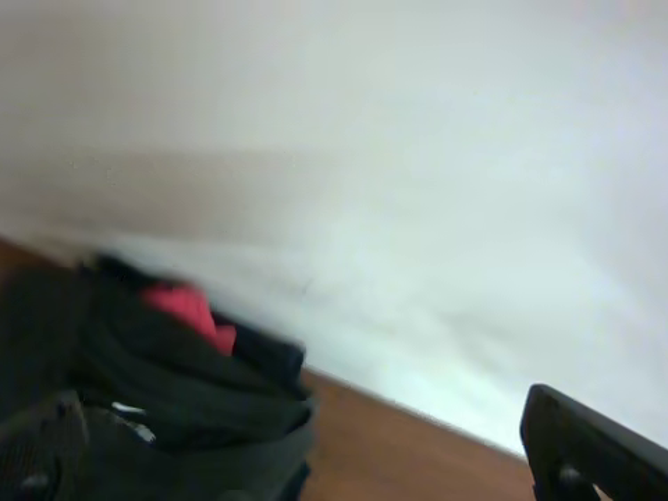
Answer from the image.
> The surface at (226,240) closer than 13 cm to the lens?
Nope.
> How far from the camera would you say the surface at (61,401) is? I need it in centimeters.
~8.4 cm.
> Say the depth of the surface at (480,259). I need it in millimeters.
~259 mm.
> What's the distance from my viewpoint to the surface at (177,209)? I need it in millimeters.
~319 mm.
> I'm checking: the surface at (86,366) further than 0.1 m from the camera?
Yep.
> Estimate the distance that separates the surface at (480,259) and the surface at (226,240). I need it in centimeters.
~17.5 cm.
